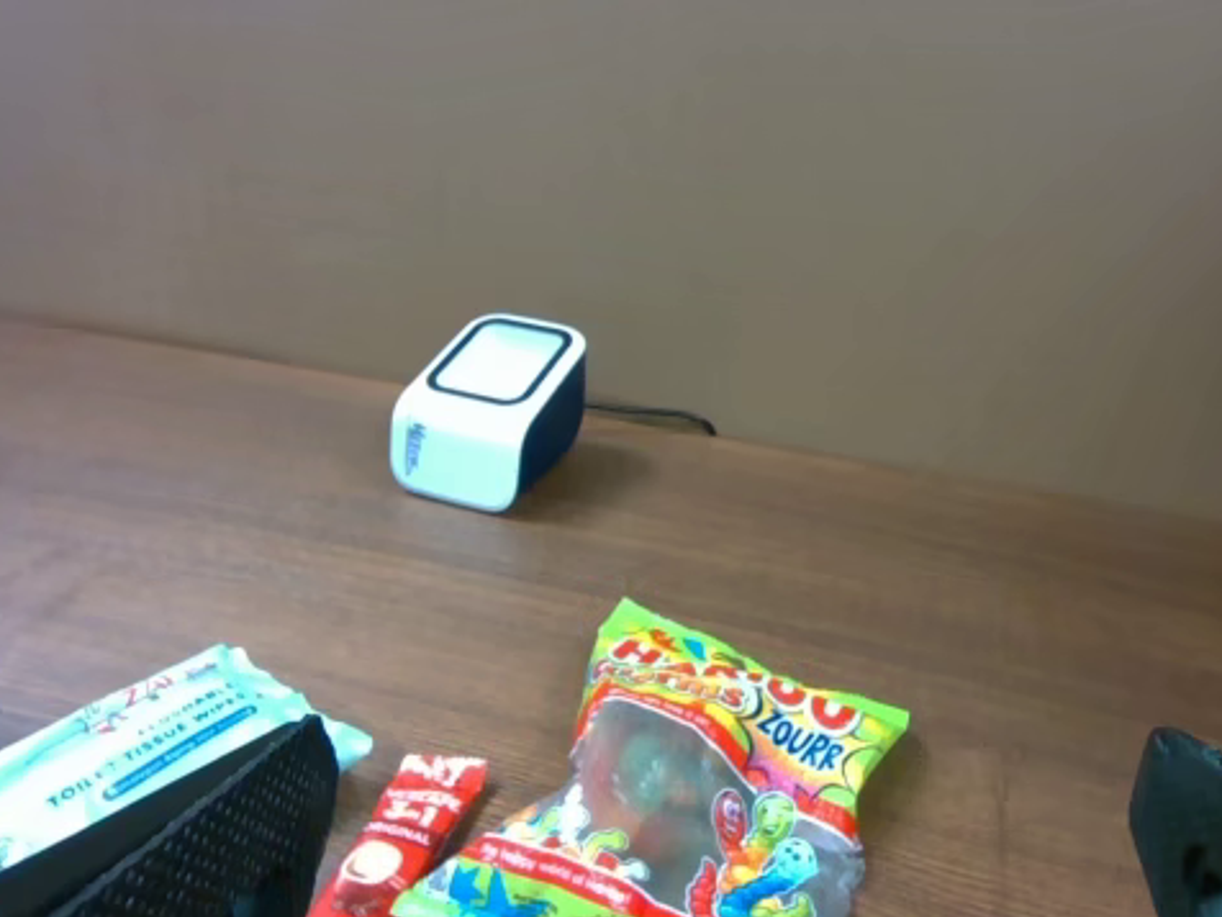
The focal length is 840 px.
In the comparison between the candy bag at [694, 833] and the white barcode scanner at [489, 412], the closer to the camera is the candy bag.
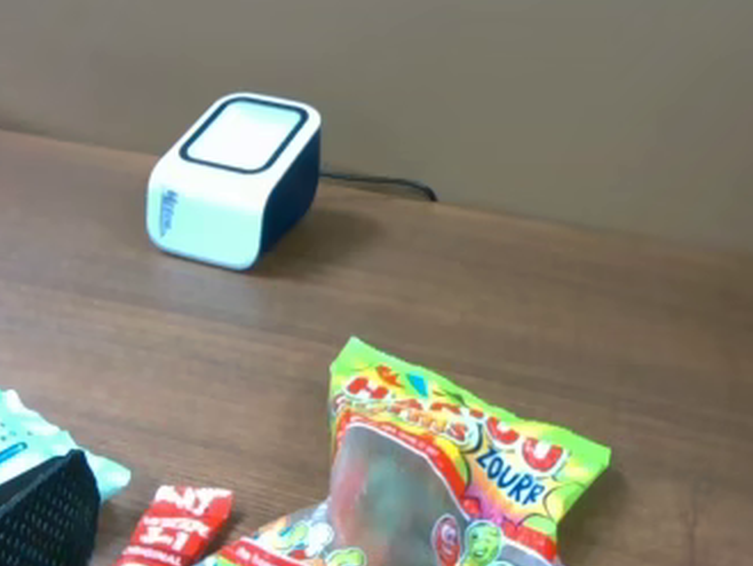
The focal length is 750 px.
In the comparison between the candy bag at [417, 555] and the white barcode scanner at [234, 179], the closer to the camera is the candy bag.
